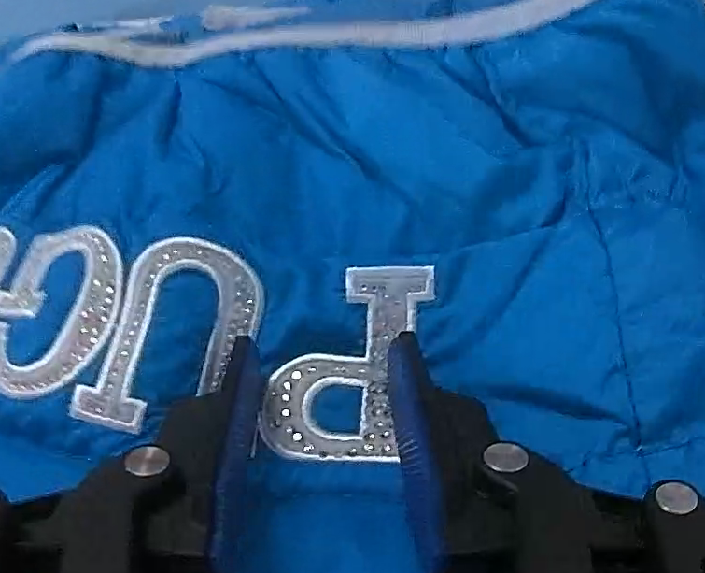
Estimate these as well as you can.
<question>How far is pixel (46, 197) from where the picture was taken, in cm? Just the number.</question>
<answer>16.4</answer>
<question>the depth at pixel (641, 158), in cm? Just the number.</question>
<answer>13.5</answer>
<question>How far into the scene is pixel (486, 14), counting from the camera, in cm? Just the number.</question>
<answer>15.5</answer>
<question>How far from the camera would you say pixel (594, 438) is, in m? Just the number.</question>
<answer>0.107</answer>
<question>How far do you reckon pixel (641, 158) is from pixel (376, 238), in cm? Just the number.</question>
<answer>7.4</answer>
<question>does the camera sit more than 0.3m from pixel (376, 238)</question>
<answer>No.</answer>
